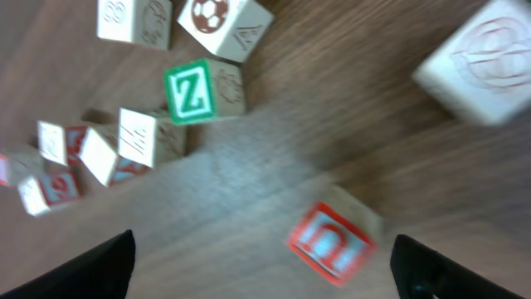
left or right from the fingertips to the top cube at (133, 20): Left
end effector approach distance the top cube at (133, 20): 0.101 meters
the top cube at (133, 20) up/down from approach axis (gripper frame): 0.075 meters up
